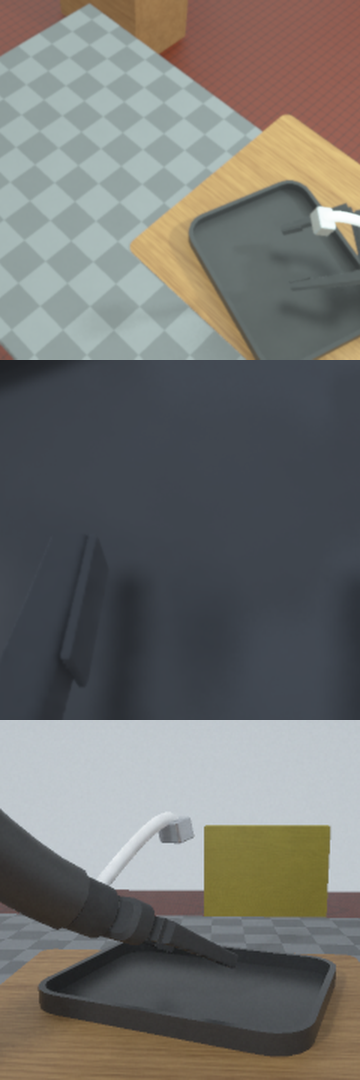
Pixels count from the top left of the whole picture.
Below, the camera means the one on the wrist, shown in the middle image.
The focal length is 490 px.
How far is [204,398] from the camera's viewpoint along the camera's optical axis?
0.18 meters

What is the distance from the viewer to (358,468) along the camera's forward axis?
16.9 centimetres

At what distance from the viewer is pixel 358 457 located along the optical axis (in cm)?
17.0

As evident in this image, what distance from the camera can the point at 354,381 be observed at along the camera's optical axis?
0.573ft

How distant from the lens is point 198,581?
16.6 cm

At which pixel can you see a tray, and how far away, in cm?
(230,512), 16.9 cm

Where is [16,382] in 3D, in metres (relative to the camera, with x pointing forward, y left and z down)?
(0.183, 0.060, -0.058)

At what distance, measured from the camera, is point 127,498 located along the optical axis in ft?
0.57

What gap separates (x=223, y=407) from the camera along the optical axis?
17.6 cm

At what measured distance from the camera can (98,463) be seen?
17.5 centimetres
